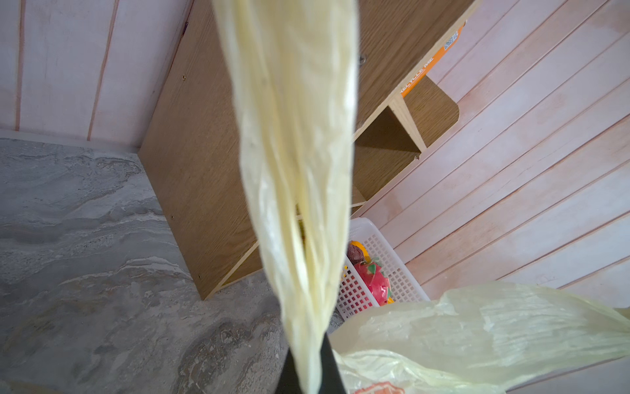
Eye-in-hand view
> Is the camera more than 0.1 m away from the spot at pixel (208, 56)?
Yep.
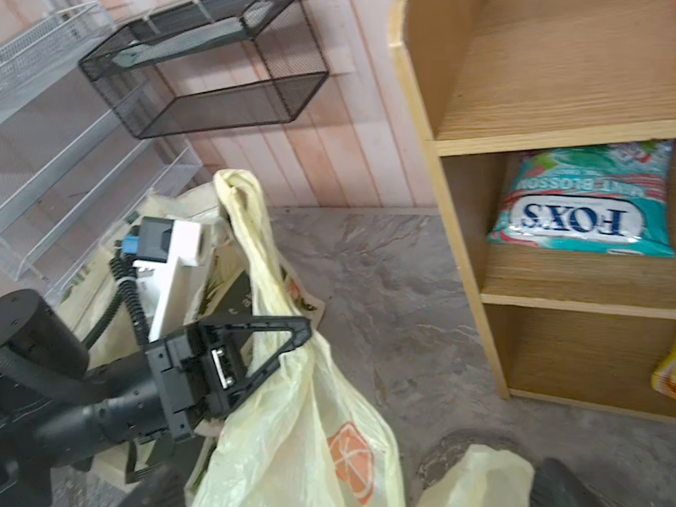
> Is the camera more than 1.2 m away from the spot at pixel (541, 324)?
Nope.
